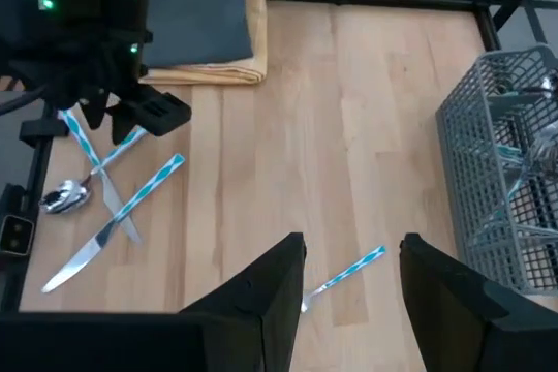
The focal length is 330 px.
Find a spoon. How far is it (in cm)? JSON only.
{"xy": [379, 249], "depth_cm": 47.4}
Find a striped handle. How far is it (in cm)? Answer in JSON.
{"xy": [69, 119], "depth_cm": 46.7}
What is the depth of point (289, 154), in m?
0.51
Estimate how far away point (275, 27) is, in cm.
58.9
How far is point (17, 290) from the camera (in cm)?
39.4
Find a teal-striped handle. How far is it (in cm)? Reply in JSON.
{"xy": [176, 161], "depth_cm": 47.5}
